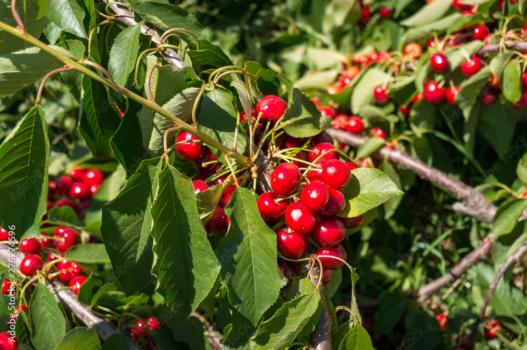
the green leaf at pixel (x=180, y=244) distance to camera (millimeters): 281
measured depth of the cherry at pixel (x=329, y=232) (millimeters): 305
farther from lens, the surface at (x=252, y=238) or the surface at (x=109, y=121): surface at (x=109, y=121)
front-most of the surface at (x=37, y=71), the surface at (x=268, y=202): surface at (x=37, y=71)
